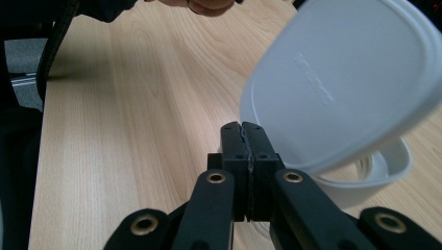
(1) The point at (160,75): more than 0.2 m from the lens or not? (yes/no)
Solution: Yes
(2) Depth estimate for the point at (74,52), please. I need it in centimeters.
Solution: Around 33.1 cm
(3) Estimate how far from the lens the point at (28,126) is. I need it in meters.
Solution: Around 0.255 m
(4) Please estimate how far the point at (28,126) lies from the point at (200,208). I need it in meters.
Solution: Around 0.289 m
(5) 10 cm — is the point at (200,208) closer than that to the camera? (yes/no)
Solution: Yes
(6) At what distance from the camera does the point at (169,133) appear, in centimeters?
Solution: Around 25.5 cm
